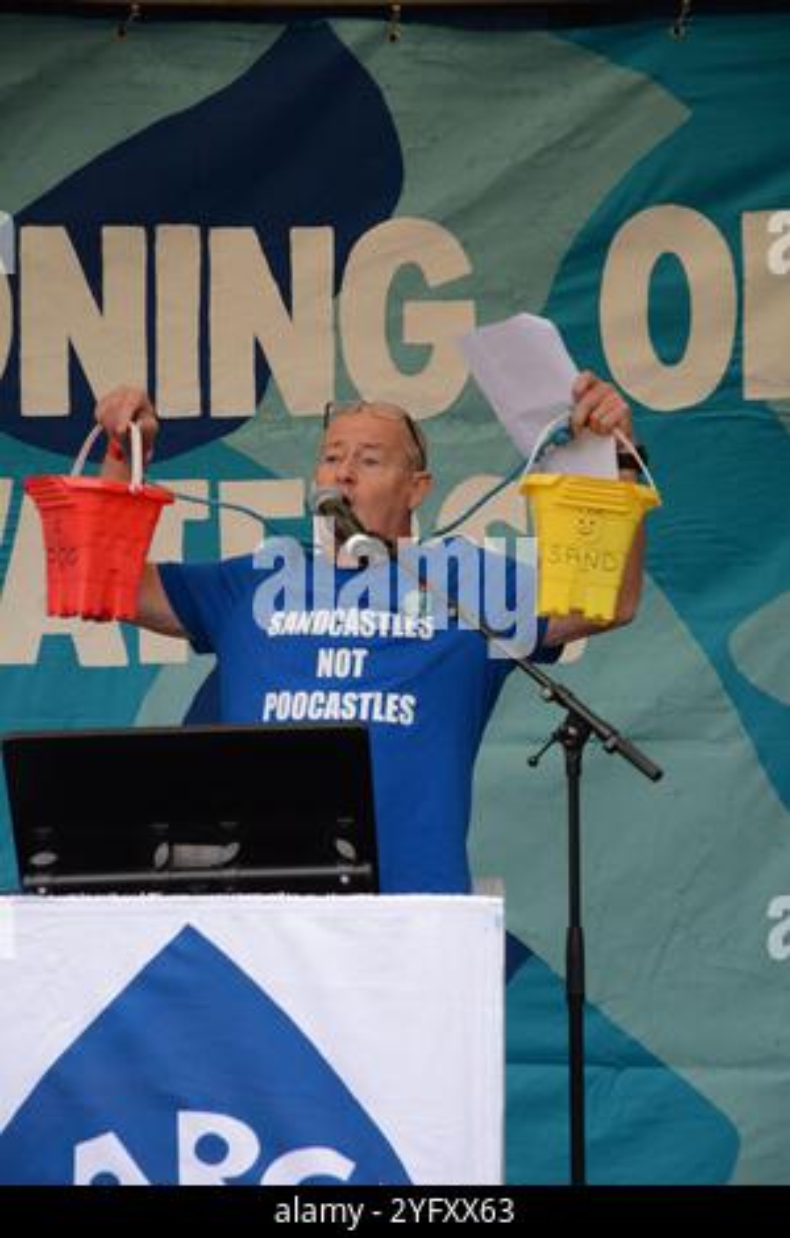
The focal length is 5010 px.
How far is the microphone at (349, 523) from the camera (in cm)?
743.4
